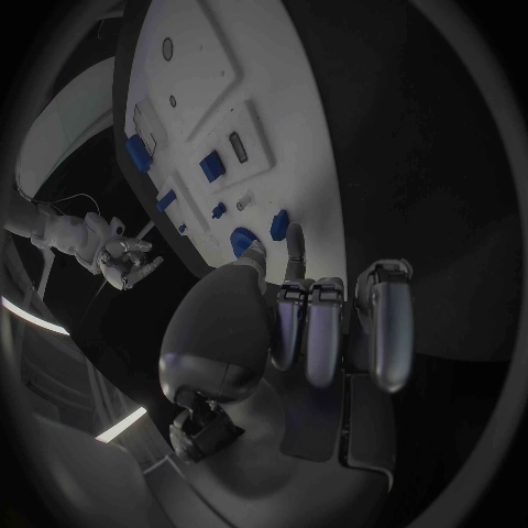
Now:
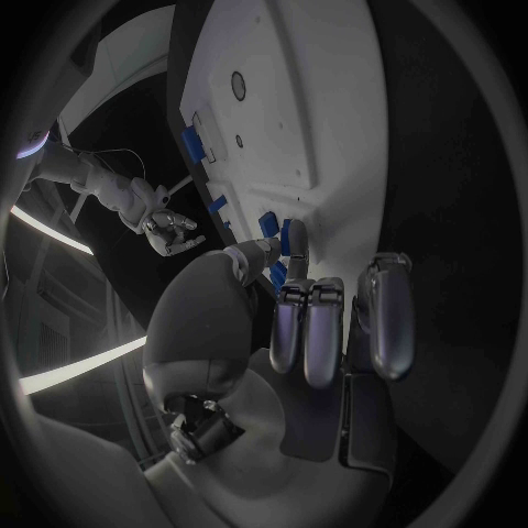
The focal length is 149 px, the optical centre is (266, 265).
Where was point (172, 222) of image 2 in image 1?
[126, 249]
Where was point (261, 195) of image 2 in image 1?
[200, 145]
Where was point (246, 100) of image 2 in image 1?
[175, 55]
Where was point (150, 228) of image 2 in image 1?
[104, 261]
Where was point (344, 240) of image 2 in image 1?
[287, 110]
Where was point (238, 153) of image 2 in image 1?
[174, 117]
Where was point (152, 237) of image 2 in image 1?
[107, 271]
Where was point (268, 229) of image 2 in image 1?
[211, 167]
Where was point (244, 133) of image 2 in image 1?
[176, 88]
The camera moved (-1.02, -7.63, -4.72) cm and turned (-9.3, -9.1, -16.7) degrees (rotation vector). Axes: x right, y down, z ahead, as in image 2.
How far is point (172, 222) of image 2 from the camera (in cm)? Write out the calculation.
Match in image 1: (126, 249)
Lens distortion: too large to triangulate
Depth by eye ≈ 32.8 cm
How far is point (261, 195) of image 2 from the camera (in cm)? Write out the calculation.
Match in image 1: (200, 145)
Lens distortion: too large to triangulate
Depth by eye ≈ 17.2 cm
